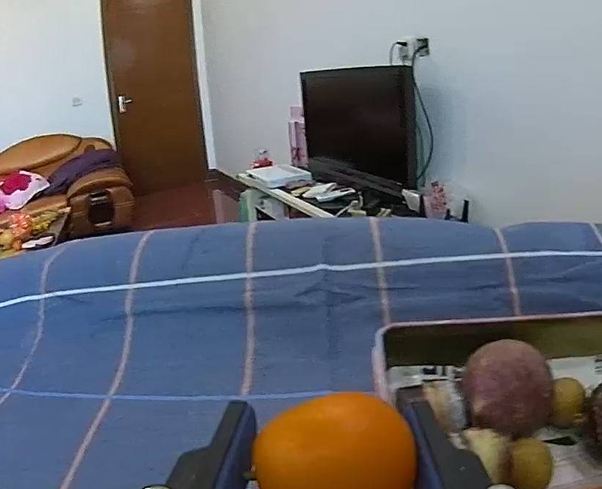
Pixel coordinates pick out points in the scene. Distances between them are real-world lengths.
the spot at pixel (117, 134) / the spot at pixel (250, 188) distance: 7.1 feet
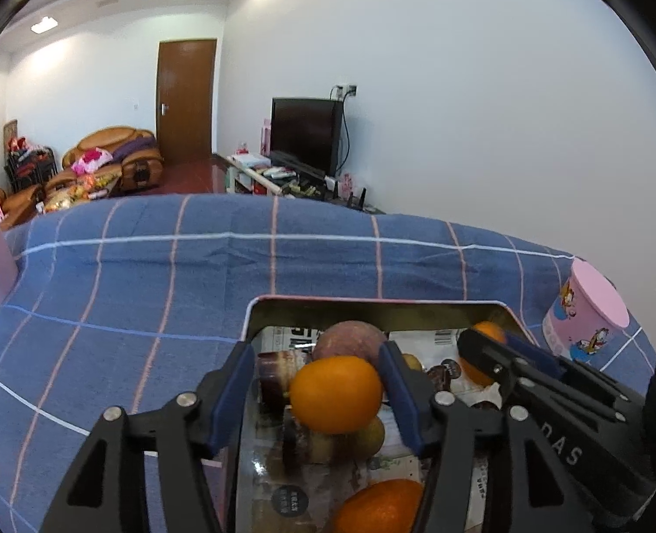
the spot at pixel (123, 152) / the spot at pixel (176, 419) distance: 11.5 feet
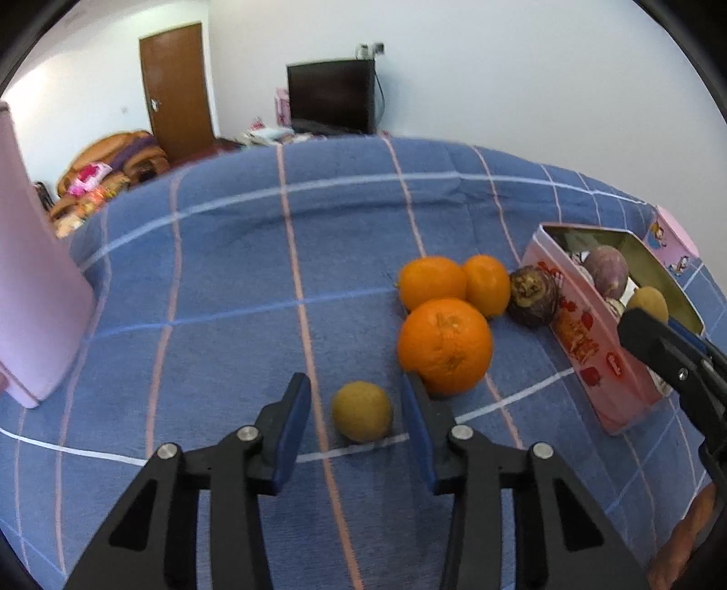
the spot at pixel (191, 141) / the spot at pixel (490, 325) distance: 13.7 feet
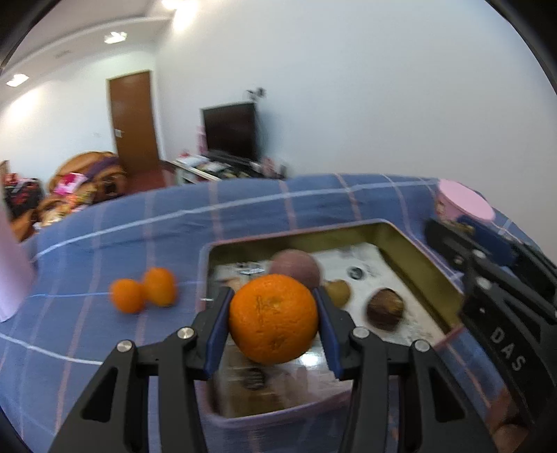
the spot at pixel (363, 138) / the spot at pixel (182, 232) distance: 3.4 feet
